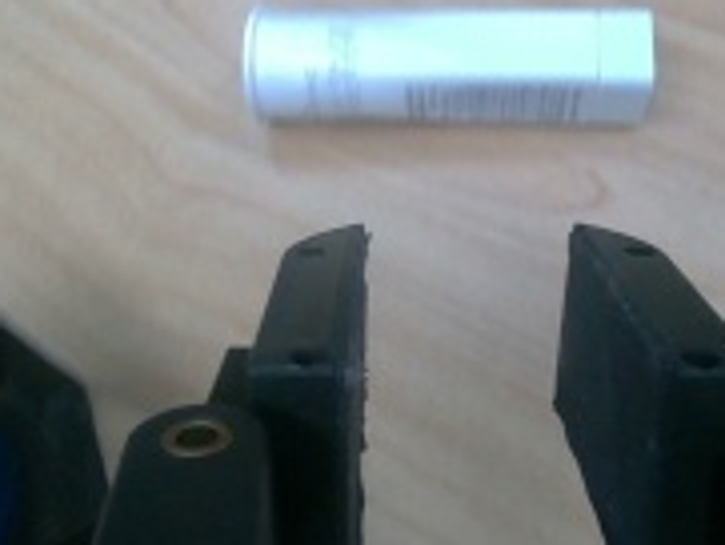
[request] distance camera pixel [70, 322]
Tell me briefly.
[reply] Around 20.2 centimeters.
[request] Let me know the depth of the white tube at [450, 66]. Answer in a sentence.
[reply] It's about 18.7 centimeters away.
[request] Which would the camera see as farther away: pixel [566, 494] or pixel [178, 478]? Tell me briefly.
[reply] pixel [566, 494]
